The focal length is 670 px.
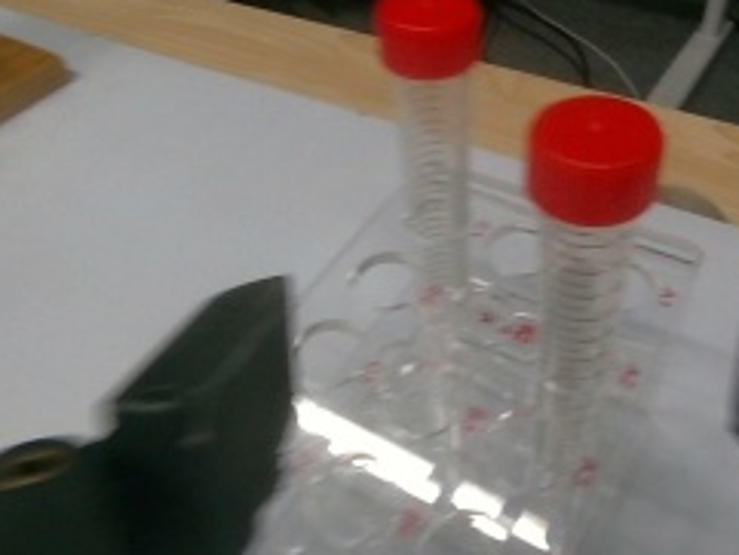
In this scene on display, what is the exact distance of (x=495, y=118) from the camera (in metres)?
0.348

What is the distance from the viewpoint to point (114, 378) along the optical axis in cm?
24.2

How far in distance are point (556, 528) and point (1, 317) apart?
0.233m

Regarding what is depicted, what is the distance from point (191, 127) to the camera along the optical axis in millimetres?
341

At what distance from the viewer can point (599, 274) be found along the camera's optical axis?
10.7cm

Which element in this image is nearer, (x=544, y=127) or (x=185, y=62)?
(x=544, y=127)

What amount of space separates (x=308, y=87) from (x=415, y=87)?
0.269 m

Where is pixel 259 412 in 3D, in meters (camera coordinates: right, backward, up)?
(-0.013, -0.080, -0.016)

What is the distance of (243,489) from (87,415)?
0.582 feet

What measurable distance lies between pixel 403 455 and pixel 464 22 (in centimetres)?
8.5

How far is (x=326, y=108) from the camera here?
0.337m

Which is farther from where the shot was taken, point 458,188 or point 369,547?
point 458,188

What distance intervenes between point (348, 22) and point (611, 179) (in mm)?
1547

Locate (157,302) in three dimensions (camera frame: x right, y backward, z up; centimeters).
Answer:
(-7.9, -26.4, -0.9)

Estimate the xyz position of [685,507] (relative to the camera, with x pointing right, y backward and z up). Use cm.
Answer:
(9.0, -18.0, -6.6)

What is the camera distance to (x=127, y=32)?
46.3 cm

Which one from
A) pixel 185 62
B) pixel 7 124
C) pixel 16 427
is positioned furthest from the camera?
pixel 185 62

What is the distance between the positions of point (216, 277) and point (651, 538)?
0.591 ft

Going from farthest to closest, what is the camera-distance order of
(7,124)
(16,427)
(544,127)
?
(7,124) > (16,427) > (544,127)

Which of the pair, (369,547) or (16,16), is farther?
(16,16)

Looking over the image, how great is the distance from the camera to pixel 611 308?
116 millimetres

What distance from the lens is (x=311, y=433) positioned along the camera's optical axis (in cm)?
13.7

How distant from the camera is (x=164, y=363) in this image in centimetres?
7.6
